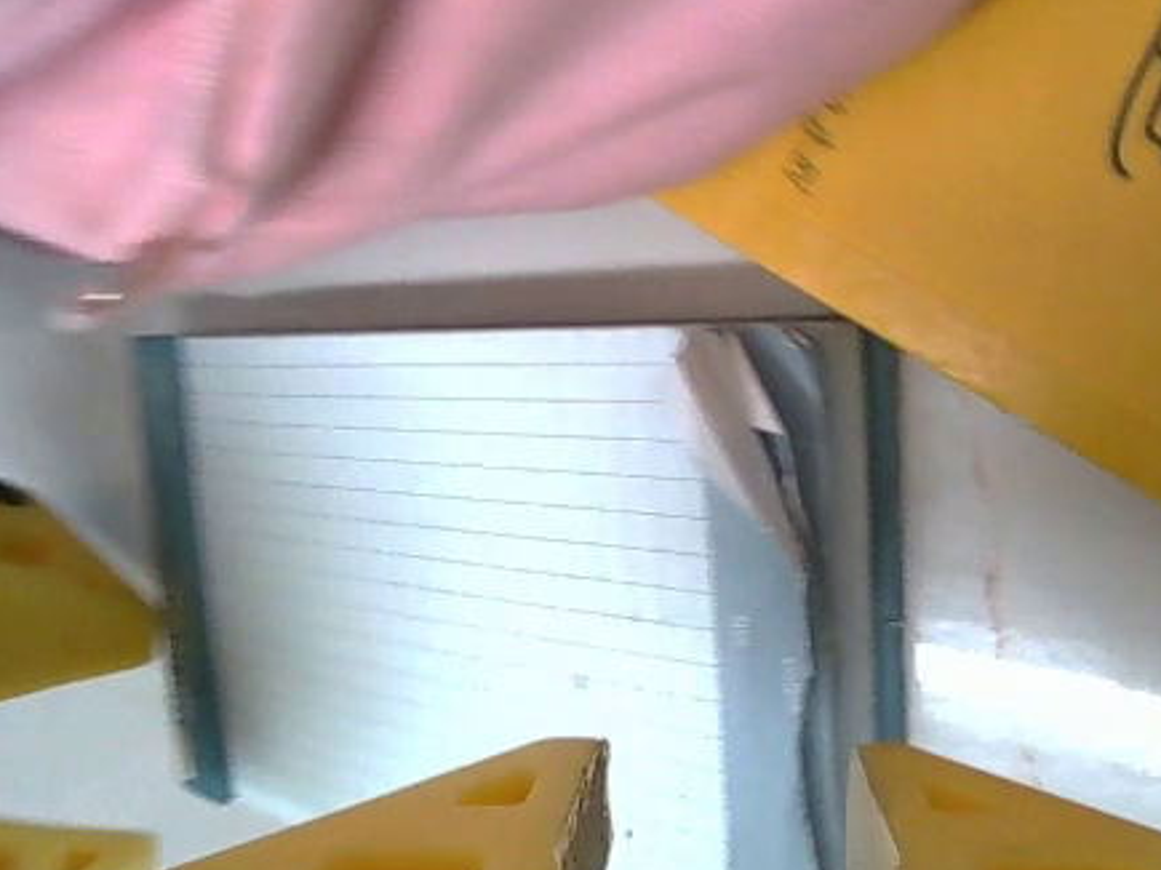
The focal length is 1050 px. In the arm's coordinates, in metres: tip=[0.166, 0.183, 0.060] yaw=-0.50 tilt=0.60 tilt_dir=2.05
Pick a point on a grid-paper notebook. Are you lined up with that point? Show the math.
Grid-paper notebook: at (447, 548)
Going straight down, the gripper lands at: (913, 626)
Offset right in the picture: about -0.080 m
Offset up in the picture: about -0.002 m
Picture right, in the arm's axes = (cos(yaw), sin(yaw)) = (cos(-0.50), sin(-0.50)) = (0.878, -0.479)
Picture up, in the arm's axes = (-sin(yaw), cos(yaw)) = (0.479, 0.878)
Move = offset right * picture right + offset up * picture up = -0.080 * (0.878, -0.479) + (-0.002) * (0.479, 0.878) = (-0.071, 0.037) m
New position = tip + move = (0.166, 0.183) + (-0.071, 0.037) = (0.095, 0.220) m
Length of the move = sqrt((-0.071)^2 + 0.037^2) = 0.080 m
Lined up (within 0.02 m)? 0.080 >= 0.02, so no
